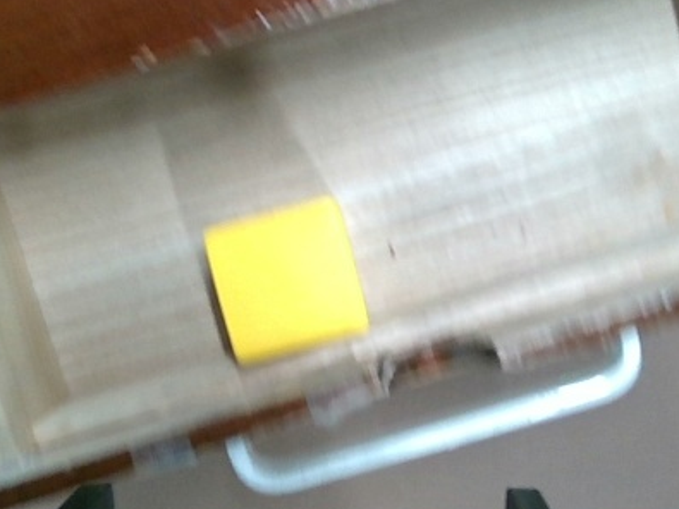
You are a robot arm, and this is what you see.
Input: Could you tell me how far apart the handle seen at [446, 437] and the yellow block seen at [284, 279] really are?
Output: 9.3 cm
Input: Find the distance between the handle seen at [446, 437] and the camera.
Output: 26.7 cm
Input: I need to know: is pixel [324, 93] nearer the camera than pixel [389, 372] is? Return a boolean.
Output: False
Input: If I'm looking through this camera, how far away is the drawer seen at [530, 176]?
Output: 28.0 cm
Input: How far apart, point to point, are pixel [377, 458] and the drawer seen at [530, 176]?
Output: 13.3 cm
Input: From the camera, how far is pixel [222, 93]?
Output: 28.0 cm
